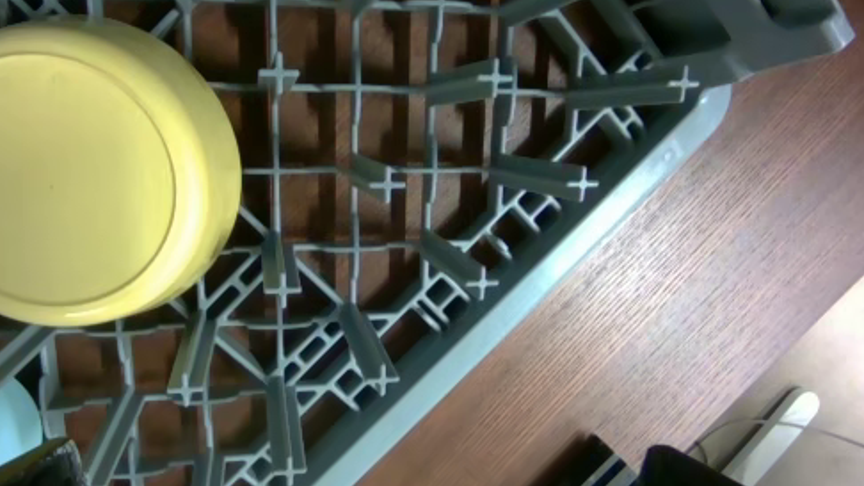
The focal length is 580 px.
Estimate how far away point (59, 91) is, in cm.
18.2
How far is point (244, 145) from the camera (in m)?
0.279
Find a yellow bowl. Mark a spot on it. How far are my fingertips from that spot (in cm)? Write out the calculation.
Where the fingertips would meet: at (356, 471), depth ≈ 9.5 cm
Yellow bowl: at (61, 173), depth ≈ 18.7 cm
Ahead = object depth - fingertip depth = 18.7 - 9.5 = 9.2 cm
Right of the fingertips ≈ -9.6 cm
Down from the fingertips ≈ -6.3 cm
Distance = √(ahead² + right² + down²) = √(9.2² + (-9.6)² + (-6.3)²) = 14.7 cm
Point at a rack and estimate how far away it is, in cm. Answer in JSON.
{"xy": [507, 173], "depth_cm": 27.7}
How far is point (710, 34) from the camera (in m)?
0.257
